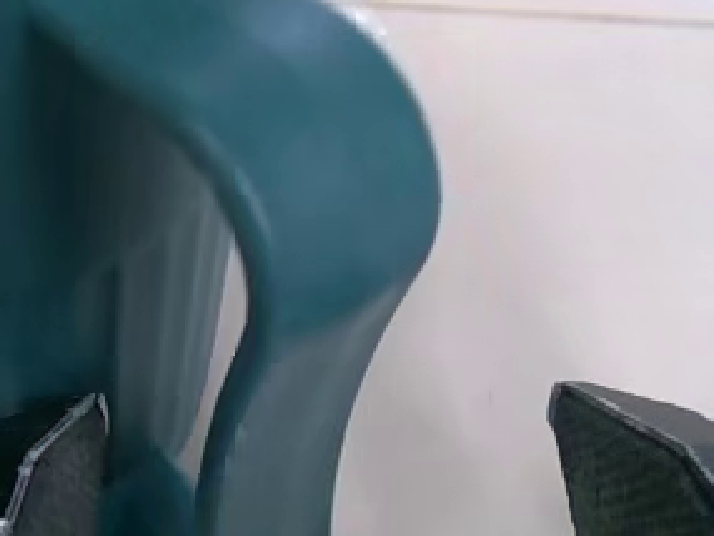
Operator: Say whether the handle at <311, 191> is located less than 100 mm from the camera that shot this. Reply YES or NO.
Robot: YES
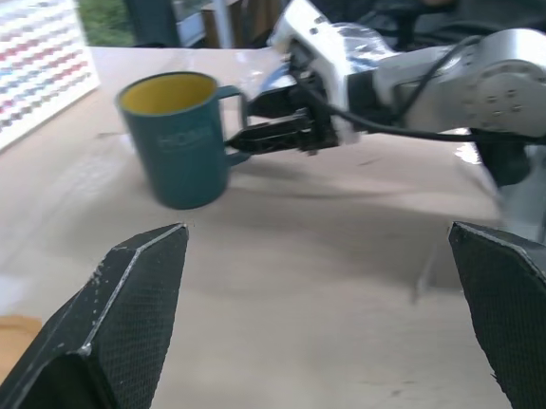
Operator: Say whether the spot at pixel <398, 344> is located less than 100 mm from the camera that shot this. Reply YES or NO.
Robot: NO
